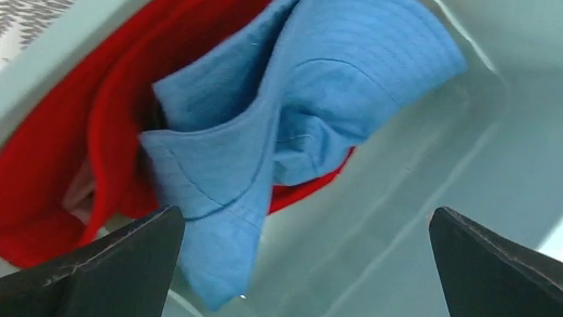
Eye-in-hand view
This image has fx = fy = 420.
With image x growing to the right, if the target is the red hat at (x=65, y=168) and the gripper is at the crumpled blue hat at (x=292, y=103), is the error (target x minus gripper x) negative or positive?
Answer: negative
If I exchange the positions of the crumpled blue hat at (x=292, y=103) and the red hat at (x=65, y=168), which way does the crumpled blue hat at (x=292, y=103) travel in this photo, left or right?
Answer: left
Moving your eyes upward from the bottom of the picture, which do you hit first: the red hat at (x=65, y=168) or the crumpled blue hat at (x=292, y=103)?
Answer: the red hat
